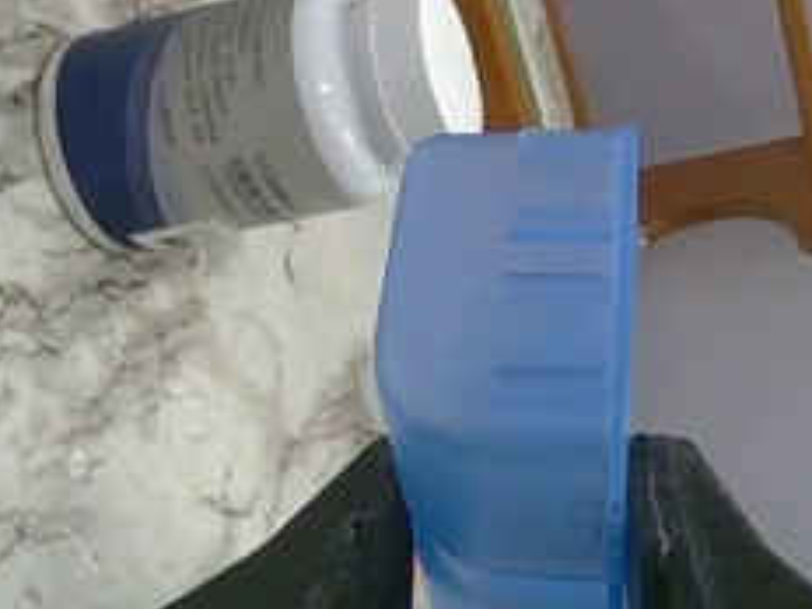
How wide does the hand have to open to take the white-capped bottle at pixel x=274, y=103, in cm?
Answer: Approx. 4.7 cm.
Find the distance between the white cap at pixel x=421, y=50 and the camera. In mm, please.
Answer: Approx. 280 mm.
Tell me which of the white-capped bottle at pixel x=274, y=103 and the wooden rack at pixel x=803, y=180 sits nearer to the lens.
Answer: The white-capped bottle.
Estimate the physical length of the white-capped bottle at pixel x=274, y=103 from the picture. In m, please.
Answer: Approx. 0.092 m.
